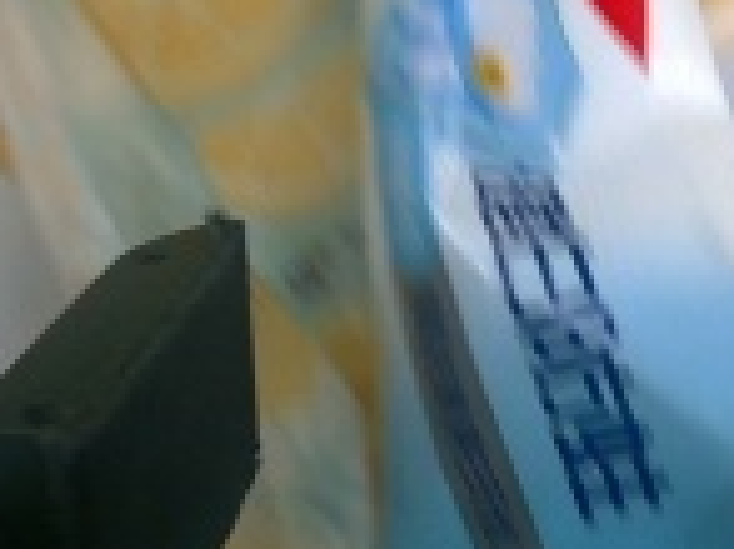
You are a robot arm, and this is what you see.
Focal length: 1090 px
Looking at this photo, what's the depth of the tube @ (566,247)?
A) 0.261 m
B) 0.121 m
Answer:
B) 0.121 m
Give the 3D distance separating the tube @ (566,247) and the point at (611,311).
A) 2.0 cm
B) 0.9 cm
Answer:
B) 0.9 cm
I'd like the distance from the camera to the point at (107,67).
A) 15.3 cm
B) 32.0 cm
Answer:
A) 15.3 cm
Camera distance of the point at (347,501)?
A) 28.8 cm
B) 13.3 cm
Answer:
B) 13.3 cm
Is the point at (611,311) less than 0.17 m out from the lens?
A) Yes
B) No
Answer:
A) Yes
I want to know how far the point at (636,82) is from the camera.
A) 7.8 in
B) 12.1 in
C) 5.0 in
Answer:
C) 5.0 in
